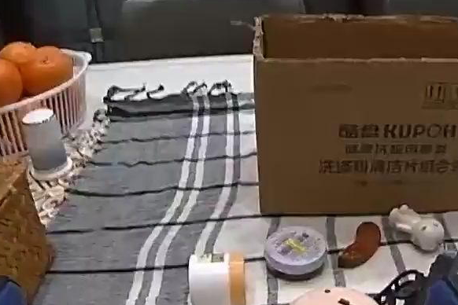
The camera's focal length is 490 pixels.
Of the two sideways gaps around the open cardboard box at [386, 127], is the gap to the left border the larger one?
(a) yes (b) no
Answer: a
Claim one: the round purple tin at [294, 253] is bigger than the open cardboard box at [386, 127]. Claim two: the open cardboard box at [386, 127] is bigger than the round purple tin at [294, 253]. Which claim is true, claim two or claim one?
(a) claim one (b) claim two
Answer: b
